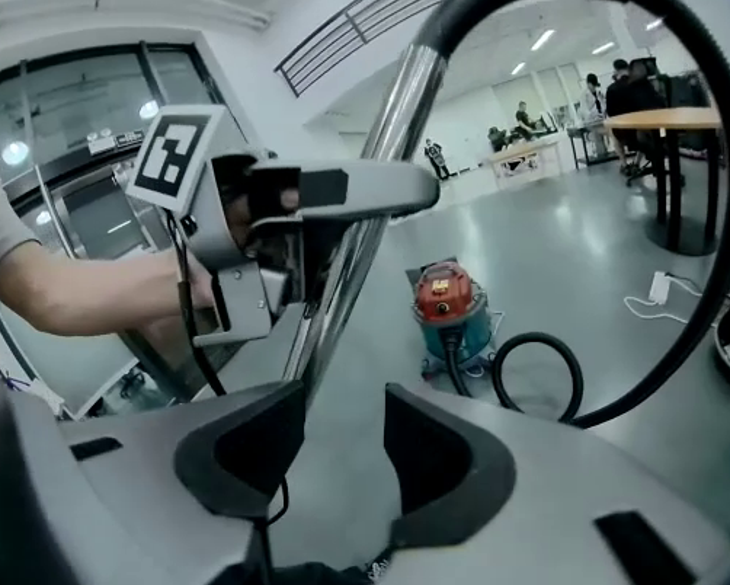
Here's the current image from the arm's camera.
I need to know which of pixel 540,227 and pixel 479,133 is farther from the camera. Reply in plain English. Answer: pixel 479,133
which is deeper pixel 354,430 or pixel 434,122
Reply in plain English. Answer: It's pixel 434,122.
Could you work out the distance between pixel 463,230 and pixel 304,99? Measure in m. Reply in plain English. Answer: It's about 3.54 m.
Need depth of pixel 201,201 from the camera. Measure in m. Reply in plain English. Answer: That's 0.09 m.
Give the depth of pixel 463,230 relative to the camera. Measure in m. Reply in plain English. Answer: It's about 2.45 m away.
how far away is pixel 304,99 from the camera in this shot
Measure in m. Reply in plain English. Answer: It's 3.03 m away.
